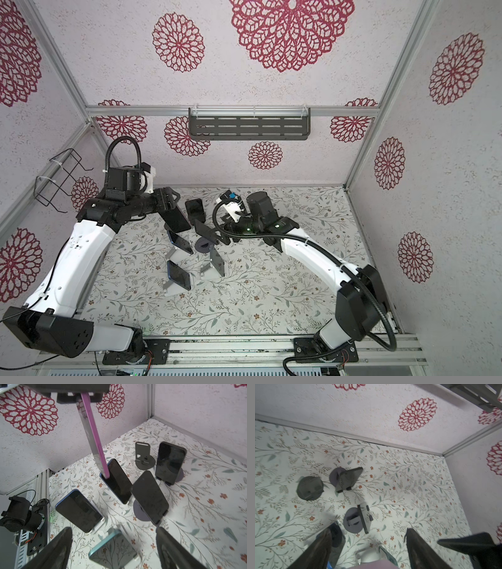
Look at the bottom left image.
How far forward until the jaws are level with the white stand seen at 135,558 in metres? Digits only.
0.084
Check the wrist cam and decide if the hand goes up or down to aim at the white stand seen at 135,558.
down
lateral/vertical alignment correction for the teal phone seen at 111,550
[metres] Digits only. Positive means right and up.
(-0.003, -0.128)
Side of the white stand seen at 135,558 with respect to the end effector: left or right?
right
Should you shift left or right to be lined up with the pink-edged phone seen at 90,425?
left
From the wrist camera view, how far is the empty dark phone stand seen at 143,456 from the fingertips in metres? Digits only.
0.351
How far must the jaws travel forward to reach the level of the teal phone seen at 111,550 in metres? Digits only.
0.055
